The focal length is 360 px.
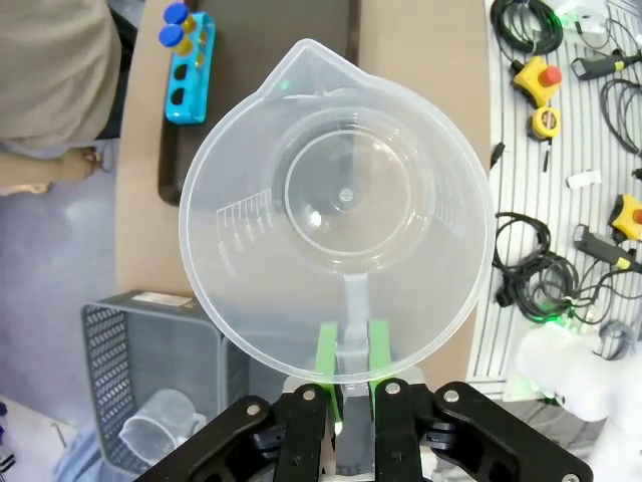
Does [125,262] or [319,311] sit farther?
[125,262]

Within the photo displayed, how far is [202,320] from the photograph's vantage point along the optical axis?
1.396 ft

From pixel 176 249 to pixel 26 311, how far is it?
1.827 m

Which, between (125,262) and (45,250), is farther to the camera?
(45,250)

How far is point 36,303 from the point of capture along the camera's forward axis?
5.102ft

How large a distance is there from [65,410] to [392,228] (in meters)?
2.348

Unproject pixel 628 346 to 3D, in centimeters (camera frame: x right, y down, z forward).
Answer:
(76.2, 25.0, 65.5)

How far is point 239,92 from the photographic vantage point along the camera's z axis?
0.510 m

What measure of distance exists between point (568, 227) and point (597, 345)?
10.23 inches

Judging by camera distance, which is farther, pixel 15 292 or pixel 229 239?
pixel 15 292

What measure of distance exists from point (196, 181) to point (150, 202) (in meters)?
0.501

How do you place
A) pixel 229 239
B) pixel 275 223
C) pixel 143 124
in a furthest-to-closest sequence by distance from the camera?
pixel 143 124
pixel 275 223
pixel 229 239

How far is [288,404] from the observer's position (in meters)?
0.107

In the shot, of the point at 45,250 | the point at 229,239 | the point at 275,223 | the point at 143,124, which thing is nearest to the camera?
the point at 229,239

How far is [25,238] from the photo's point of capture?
151.3 centimetres

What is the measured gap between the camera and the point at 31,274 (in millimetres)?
1536

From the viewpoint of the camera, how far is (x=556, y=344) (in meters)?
0.589

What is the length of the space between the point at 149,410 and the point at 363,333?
19.36 inches

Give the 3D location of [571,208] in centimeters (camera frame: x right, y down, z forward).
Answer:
(52.8, -8.2, 64.9)

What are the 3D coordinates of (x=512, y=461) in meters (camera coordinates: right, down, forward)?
(0.050, 0.057, 0.076)

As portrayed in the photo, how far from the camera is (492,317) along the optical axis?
67.8cm

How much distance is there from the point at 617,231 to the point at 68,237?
2.110 m

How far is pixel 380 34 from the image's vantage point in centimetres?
49.8
